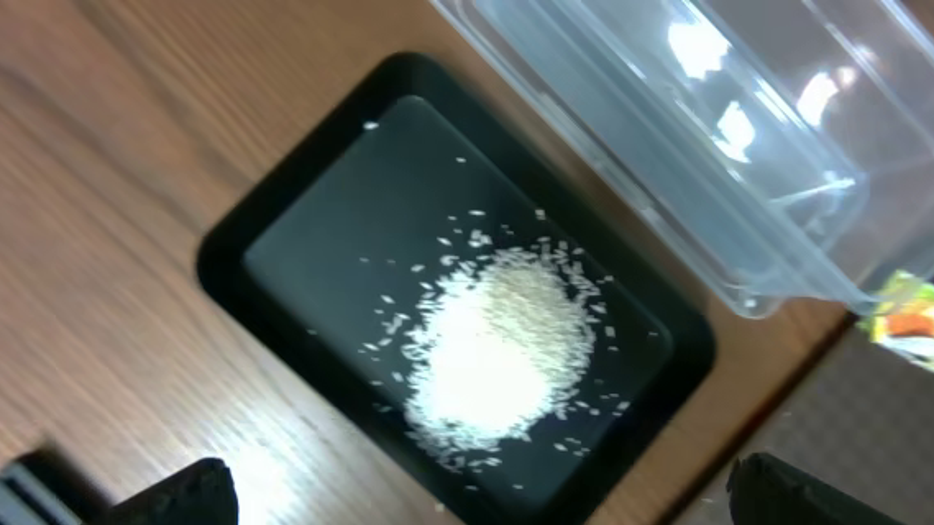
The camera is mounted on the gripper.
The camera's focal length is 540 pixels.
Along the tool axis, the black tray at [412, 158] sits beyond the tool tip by 281 mm.
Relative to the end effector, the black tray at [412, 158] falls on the left.
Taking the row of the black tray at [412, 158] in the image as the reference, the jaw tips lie below it.
